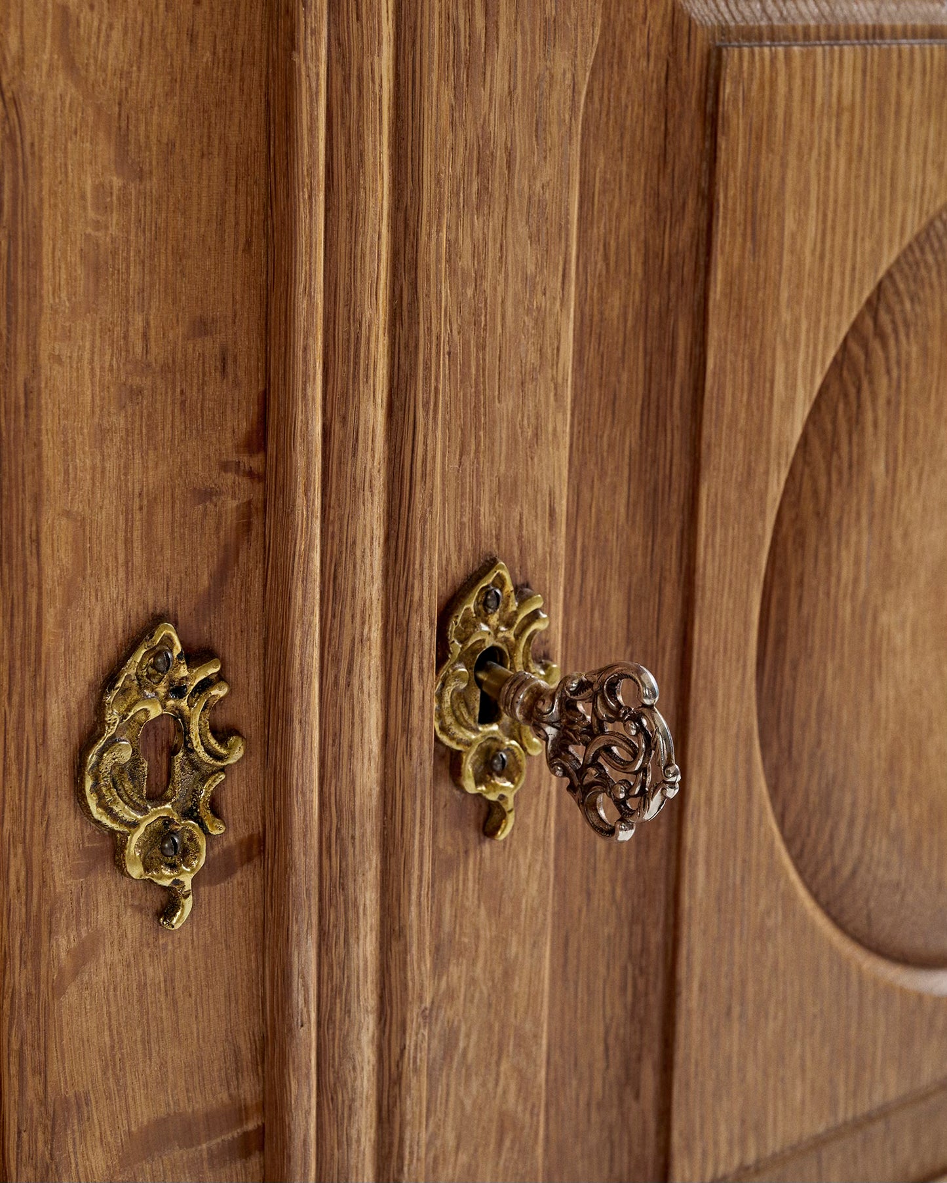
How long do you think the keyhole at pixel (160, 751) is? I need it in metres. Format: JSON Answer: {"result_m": 0.020}
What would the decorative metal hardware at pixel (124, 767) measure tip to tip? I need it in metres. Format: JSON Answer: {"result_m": 0.072}
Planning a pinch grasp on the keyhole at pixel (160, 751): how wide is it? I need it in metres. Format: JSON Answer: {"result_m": 0.009}
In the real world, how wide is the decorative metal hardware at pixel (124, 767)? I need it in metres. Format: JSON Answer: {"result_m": 0.037}
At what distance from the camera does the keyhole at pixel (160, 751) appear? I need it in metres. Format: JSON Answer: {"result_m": 0.512}
